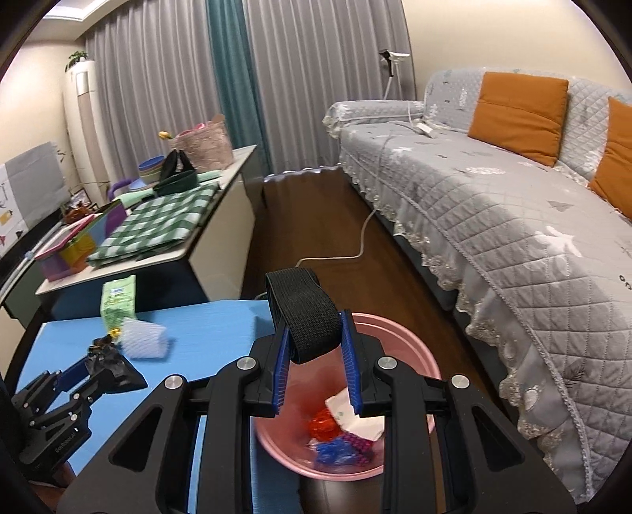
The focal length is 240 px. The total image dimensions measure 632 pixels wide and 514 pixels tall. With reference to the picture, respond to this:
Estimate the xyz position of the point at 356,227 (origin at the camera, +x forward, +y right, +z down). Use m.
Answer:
(1.138, 0.191, -0.151)

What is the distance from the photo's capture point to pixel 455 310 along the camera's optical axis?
56.3 centimetres

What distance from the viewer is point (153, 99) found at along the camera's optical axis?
1436mm

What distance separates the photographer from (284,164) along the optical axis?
2056 millimetres

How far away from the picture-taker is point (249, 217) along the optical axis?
34.01 inches

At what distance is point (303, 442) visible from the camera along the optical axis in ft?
1.23

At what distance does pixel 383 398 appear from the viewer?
0.06 meters

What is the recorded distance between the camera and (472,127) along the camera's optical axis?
0.84 metres

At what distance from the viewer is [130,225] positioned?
43.3 centimetres

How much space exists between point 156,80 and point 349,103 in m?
1.72

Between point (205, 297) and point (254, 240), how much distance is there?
81.5 cm

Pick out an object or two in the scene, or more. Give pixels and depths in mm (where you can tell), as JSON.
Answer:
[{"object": "wooden floor", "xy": [316, 222], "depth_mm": 1241}, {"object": "black elastic band", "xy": [304, 312]}, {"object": "pink basin", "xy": [419, 356], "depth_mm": 300}]

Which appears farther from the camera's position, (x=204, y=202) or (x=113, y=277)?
(x=204, y=202)

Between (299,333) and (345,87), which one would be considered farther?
(345,87)

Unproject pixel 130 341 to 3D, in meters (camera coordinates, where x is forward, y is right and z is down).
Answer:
(0.275, -0.284, 0.125)

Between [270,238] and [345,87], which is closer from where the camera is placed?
[270,238]

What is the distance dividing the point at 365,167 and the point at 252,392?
43.57 inches

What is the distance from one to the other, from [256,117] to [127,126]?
51.39 inches
